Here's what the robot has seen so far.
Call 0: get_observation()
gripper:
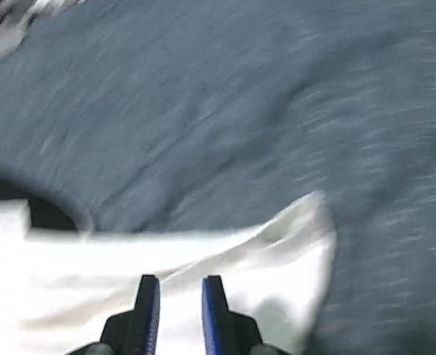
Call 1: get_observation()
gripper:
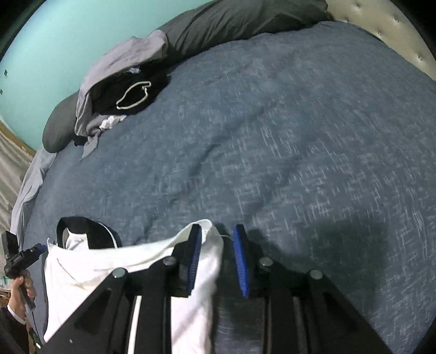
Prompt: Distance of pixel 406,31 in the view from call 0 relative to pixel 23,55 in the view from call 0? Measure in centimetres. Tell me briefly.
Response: Estimated: 45.6 centimetres.

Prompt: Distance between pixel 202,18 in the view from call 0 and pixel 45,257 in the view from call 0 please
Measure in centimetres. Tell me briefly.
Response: 25.6 centimetres or so.

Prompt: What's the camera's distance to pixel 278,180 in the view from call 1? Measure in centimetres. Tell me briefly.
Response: Maybe 15.0 centimetres.

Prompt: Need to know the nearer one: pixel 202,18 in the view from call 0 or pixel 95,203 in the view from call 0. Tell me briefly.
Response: Should be pixel 95,203 in the view from call 0.

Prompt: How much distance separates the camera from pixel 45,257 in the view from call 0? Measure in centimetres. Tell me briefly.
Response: The depth is 20.2 centimetres.

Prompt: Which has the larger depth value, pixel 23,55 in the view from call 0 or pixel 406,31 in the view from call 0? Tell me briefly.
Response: Pixel 23,55 in the view from call 0 is further away.

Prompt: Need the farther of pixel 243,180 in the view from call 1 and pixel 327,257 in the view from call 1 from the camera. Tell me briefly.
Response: Pixel 243,180 in the view from call 1, by depth.

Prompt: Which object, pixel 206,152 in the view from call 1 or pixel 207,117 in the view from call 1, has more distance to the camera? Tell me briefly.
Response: Pixel 207,117 in the view from call 1 is further away.

